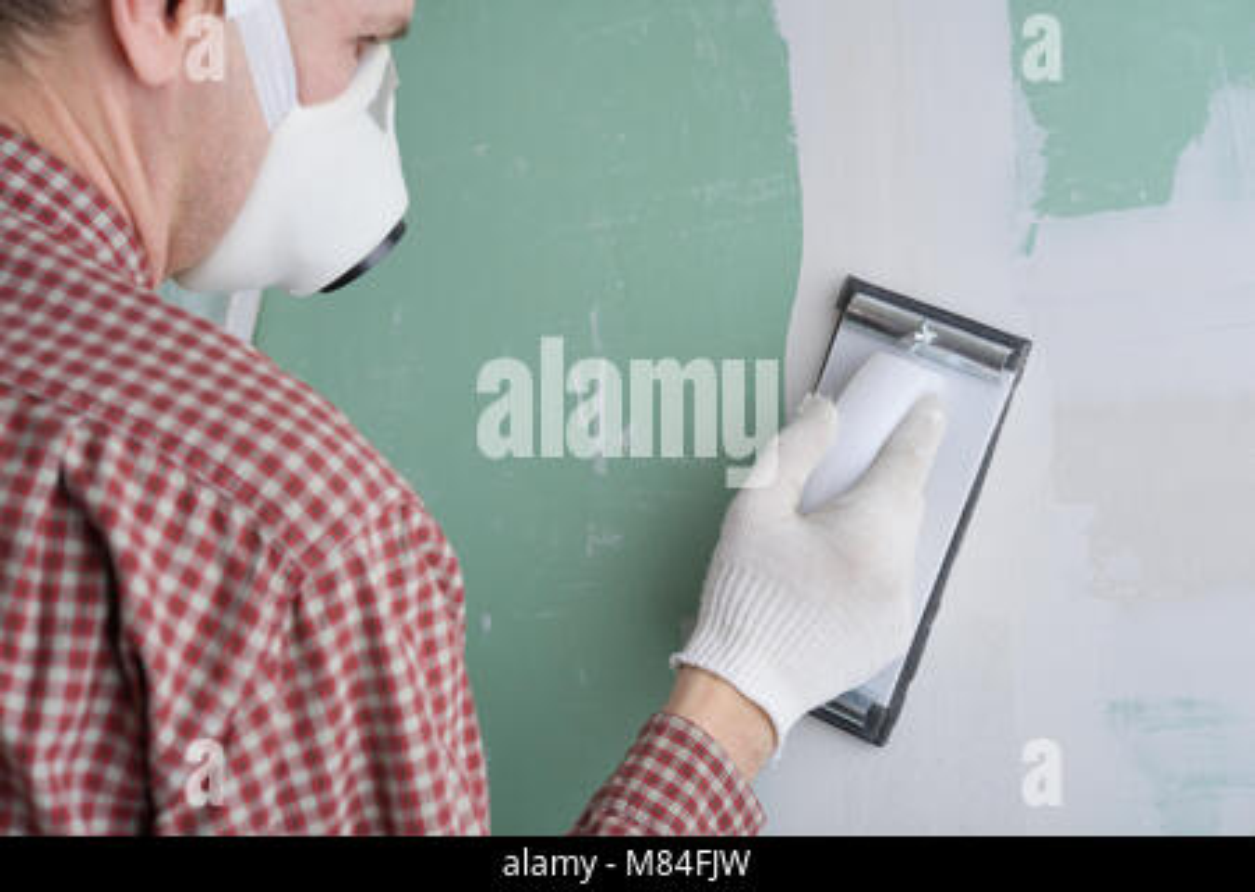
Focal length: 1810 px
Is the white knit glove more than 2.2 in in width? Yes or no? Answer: Yes
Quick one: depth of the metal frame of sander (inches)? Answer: Approx. 38.1 in
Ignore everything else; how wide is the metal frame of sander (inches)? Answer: Approx. 3.9 in
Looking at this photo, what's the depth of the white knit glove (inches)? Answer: Approx. 37.3 in
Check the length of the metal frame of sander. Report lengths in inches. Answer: Approx. 9.3 in
